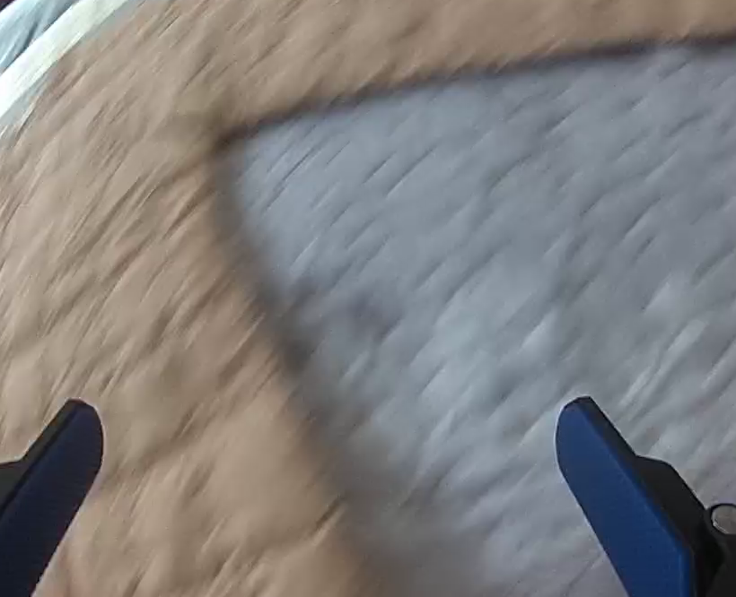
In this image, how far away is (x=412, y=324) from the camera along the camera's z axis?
228 mm

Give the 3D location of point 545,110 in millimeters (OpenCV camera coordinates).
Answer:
(85, -88, 241)

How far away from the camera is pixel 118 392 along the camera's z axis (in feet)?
0.818

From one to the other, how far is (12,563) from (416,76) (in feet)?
0.883

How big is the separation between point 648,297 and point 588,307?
0.024 m

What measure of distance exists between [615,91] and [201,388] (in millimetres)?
233

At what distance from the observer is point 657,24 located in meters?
0.216

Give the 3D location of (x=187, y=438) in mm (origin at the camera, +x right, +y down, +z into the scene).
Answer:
(-76, 61, 222)

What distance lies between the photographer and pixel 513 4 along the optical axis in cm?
25.1

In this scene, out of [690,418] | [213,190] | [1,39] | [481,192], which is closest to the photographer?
[690,418]

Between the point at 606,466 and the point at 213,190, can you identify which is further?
the point at 213,190

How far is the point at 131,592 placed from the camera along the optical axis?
200mm

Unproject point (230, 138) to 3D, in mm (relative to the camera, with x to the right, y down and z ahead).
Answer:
(-84, -98, 320)

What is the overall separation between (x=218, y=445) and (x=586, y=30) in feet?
0.833

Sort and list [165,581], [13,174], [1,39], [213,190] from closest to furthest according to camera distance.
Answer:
[165,581]
[213,190]
[13,174]
[1,39]

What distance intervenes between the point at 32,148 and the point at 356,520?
44.5 centimetres

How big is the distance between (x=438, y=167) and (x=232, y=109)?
0.441ft

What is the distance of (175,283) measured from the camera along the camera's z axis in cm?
26.1

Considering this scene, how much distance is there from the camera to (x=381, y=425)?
0.217 metres

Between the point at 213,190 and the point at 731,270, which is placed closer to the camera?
the point at 731,270

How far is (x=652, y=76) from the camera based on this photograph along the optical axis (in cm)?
22.1

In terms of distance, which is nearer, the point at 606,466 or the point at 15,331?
the point at 606,466

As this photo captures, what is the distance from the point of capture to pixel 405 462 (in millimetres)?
206
